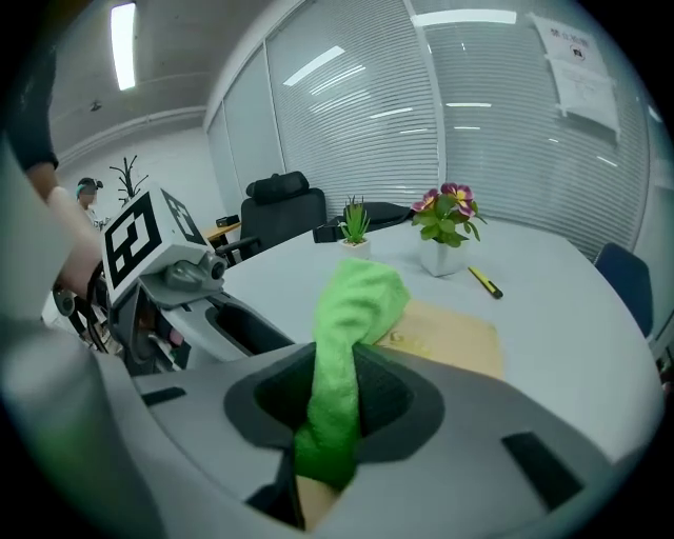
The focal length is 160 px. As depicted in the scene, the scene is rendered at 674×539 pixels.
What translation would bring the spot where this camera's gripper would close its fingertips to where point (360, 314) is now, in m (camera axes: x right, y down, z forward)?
(0.024, -0.020, 0.001)

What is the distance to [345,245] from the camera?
31.7cm

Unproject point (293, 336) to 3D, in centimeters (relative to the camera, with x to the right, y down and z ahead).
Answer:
(-5.5, 8.8, 19.0)

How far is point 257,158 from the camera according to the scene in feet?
4.151

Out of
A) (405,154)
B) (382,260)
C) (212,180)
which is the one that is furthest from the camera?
(212,180)

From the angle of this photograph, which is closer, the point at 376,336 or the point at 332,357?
the point at 332,357

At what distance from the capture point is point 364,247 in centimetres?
31.3

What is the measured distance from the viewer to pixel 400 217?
1.903 ft

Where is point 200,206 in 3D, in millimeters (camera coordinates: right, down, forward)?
(-2417, -1076, 2210)

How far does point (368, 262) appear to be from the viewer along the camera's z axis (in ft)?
0.418

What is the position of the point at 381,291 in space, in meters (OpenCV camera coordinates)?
(0.034, 0.018, 0.116)

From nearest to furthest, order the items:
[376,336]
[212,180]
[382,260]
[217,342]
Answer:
[217,342], [376,336], [382,260], [212,180]

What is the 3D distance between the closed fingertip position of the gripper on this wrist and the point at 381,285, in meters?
0.058

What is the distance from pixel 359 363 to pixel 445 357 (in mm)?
67

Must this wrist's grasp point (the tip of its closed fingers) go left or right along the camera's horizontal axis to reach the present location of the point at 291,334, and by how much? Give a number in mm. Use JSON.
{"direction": "left", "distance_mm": 52}

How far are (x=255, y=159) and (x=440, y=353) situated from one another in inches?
73.37

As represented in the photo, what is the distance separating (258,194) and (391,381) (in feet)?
3.467

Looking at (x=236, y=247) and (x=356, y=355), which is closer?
(x=356, y=355)

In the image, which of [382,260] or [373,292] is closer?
[373,292]

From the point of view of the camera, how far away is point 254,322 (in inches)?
5.97

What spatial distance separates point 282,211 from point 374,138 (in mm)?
665

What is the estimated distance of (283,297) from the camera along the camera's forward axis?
266 millimetres

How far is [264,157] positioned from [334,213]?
90.7 cm

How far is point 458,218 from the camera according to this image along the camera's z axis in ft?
0.607

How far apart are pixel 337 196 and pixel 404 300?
952mm

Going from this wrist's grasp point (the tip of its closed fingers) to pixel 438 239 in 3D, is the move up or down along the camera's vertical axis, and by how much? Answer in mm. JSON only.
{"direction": "up", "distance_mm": 96}

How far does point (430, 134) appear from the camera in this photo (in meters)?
0.495
